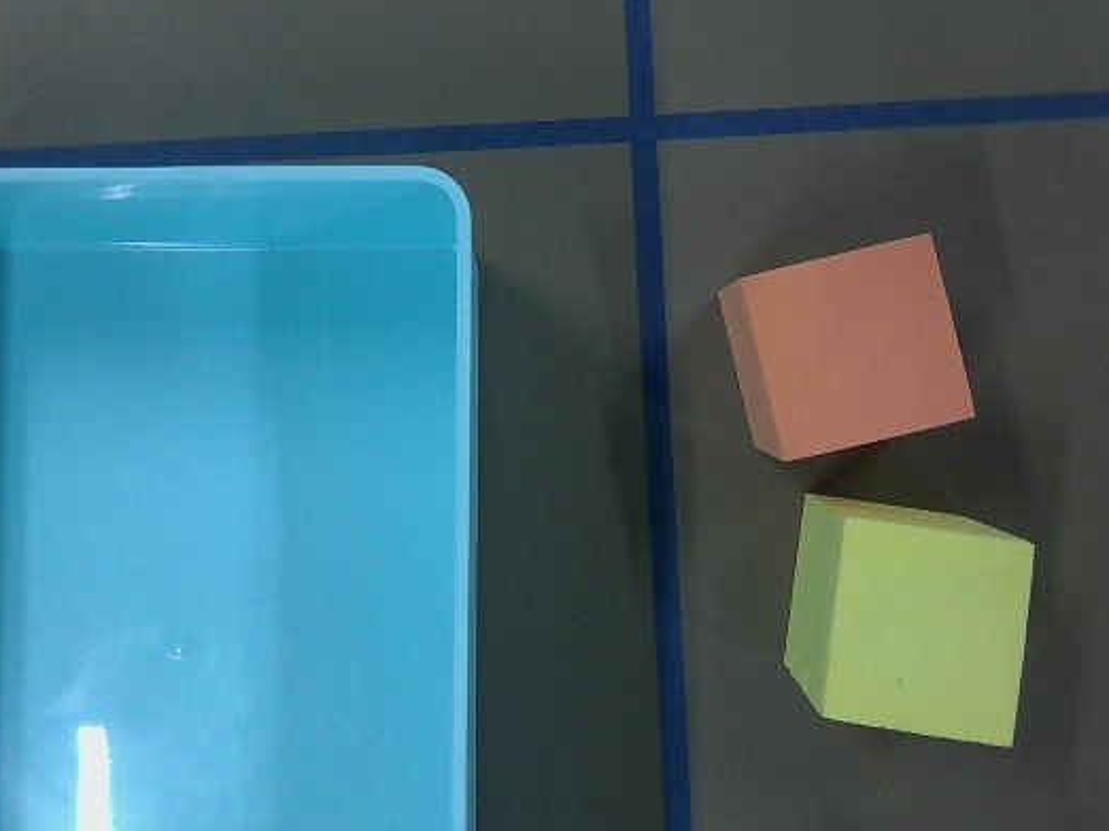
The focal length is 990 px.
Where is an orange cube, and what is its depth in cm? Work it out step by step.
Pixel: (844, 347)
Edges: (824, 257), (867, 441)
Span in the image = sqrt((867 - 824)^2 + (441 - 257)^2) = 189 px
Real span: about 6.1 cm
Depth = focal length * real span / span in the image = 990 * 6.1 / 189 = 32.0 cm
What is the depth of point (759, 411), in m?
0.342
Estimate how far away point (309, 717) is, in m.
0.371
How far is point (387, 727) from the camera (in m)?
0.370
